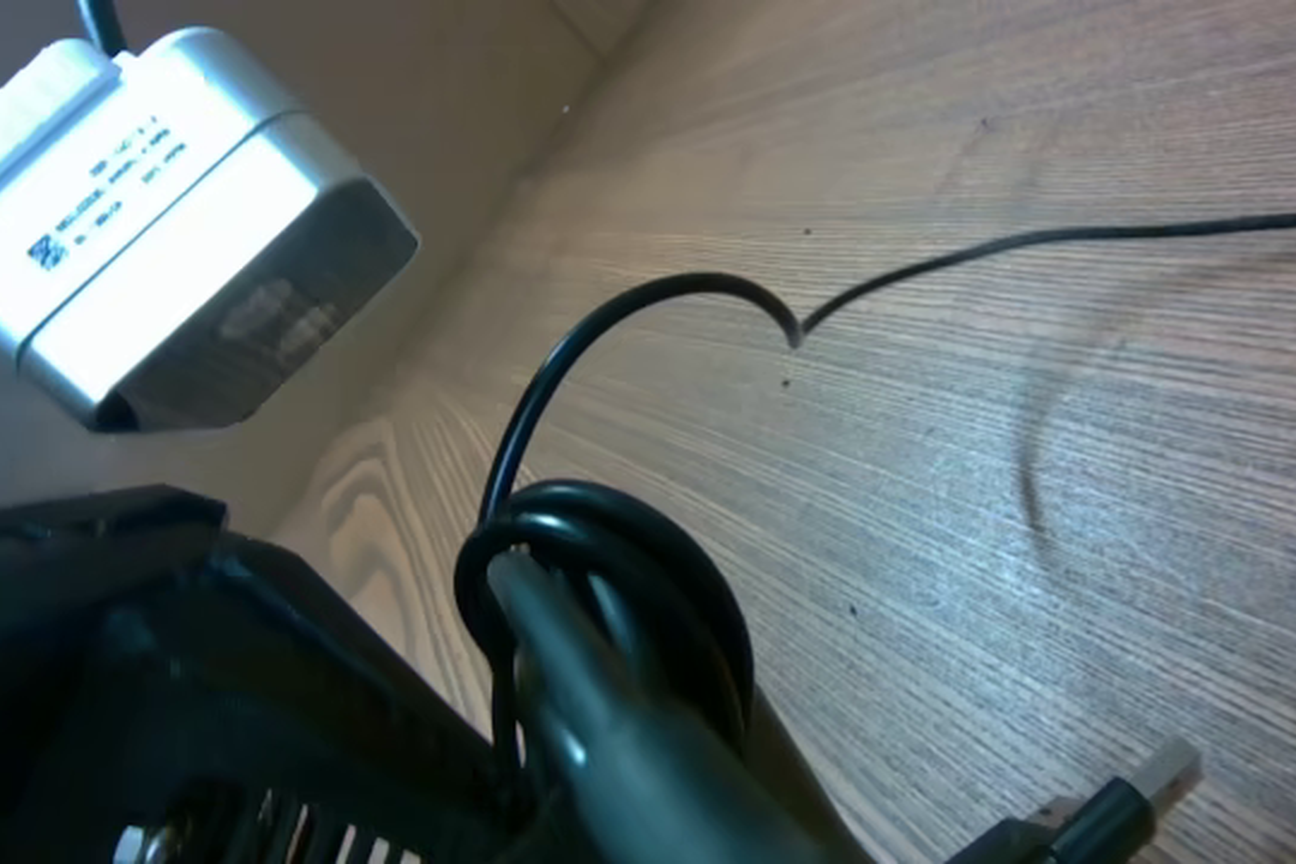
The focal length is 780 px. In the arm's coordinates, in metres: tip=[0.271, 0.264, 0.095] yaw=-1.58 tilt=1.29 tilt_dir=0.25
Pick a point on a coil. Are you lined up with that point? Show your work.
Coil: at (632, 565)
Where the gripper would land if lowered vertically: (693, 716)
Gap right in the image ≈ 0.002 m
Gap up in the image ≈ 0.015 m
Image right, in the arm's axes = (cos(yaw), sin(yaw)) = (cos(-1.58), sin(-1.58)) = (-0.009, -1.000)
Image up, in the arm's axes = (-sin(yaw), cos(yaw)) = (1.000, -0.009)
Move = gap right * image right + gap up * image up = 0.002 * (-0.009, -1.000) + 0.015 * (1.000, -0.009) = (0.015, -0.002) m
New position = tip + move = (0.271, 0.264) + (0.015, -0.002) = (0.286, 0.262) m
Distance to move = sqrt(0.015^2 + (-0.002)^2) = 0.015 m
Lined up (within 0.02 m)? 0.015 < 0.02, so yes
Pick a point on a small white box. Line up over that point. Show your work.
Small white box: at (164, 229)
Where the gripper would land if lowered vertically: (693, 716)
Gap right in the image ≈ -0.015 m
Gap up in the image ≈ 0.037 m
Image right, in the arm's axes = (cos(yaw), sin(yaw)) = (cos(-1.58), sin(-1.58)) = (-0.009, -1.000)
Image up, in the arm's axes = (-sin(yaw), cos(yaw)) = (1.000, -0.009)
Move = gap right * image right + gap up * image up = -0.015 * (-0.009, -1.000) + 0.037 * (1.000, -0.009) = (0.037, 0.015) m
New position = tip + move = (0.271, 0.264) + (0.037, 0.015) = (0.308, 0.279) m
Distance to move = sqrt(0.037^2 + 0.015^2) = 0.040 m
Lined up before the move (within 0.02 m)? 0.040 >= 0.02, so no
